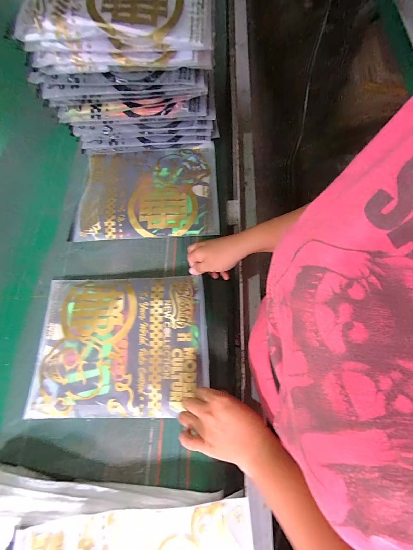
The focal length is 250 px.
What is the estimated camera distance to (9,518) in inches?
13.46

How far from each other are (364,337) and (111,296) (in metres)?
0.406

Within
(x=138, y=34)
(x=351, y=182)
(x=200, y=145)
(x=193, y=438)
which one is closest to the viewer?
(x=351, y=182)

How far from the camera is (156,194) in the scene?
54.3cm

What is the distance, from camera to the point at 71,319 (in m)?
0.463

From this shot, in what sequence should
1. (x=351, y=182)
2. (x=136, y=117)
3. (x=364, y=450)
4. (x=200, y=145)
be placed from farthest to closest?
(x=200, y=145)
(x=136, y=117)
(x=351, y=182)
(x=364, y=450)

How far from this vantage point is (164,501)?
360mm

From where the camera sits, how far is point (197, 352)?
1.389ft

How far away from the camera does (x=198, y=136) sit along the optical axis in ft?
1.888

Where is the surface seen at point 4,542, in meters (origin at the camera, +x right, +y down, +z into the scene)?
(-0.268, 0.355, 0.333)

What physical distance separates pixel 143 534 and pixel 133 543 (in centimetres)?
1.7

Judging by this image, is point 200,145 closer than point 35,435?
No

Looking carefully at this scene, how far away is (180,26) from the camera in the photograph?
38.9 cm

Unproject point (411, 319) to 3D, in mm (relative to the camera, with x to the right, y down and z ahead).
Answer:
(127, 28, 155)

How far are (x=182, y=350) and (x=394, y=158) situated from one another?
0.366 m

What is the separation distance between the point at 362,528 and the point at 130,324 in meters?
0.380

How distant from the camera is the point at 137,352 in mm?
435

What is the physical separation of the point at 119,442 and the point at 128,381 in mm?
95

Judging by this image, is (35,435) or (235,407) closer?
(235,407)

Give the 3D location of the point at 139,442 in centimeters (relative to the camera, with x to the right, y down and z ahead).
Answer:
(-10.8, 27.3, 40.6)

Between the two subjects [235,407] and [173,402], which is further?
[173,402]

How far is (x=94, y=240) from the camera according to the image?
53.8 cm

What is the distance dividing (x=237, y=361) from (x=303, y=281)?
0.826 feet
